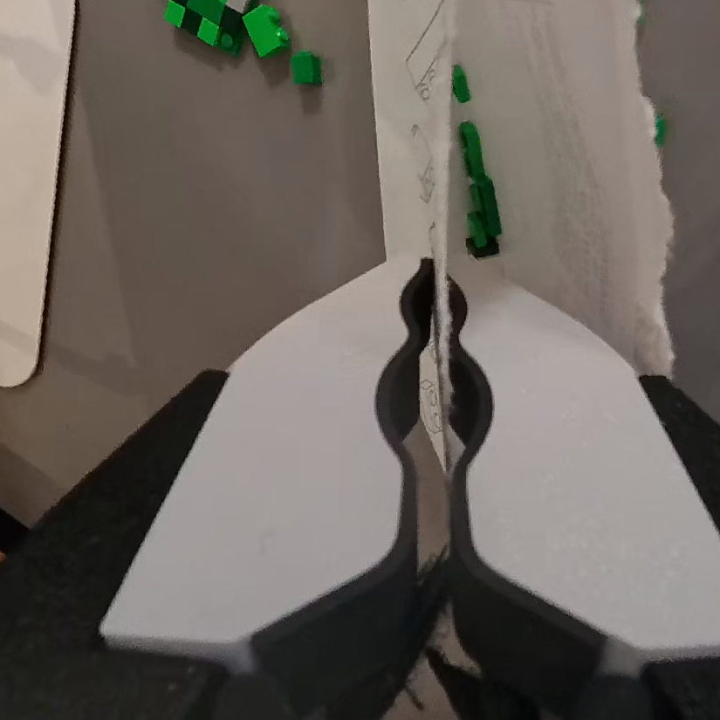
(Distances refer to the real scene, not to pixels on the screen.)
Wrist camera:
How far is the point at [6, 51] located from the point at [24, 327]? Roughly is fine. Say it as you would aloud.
thirteen centimetres

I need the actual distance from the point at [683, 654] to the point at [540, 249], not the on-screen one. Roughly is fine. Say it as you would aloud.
seven centimetres

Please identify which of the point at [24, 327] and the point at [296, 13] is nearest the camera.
the point at [296, 13]

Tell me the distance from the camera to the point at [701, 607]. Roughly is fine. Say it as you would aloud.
seven centimetres

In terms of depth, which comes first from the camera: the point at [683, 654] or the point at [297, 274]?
the point at [683, 654]

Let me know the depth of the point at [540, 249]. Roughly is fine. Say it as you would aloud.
twelve centimetres

